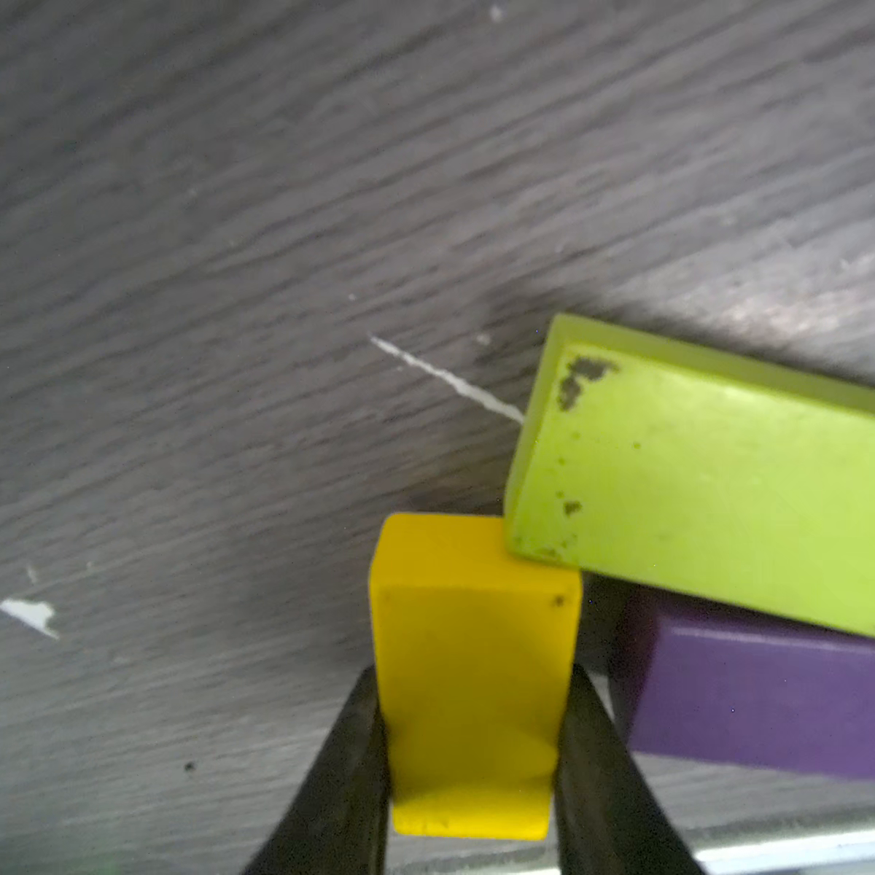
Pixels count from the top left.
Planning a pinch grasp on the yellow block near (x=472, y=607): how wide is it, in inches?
1.1 inches
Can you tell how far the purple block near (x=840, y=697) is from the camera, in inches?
3.0 inches
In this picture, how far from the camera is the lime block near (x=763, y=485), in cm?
6.1 centimeters
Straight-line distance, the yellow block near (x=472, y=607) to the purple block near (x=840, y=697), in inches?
2.3 inches
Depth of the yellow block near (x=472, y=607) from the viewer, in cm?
6.7 centimeters
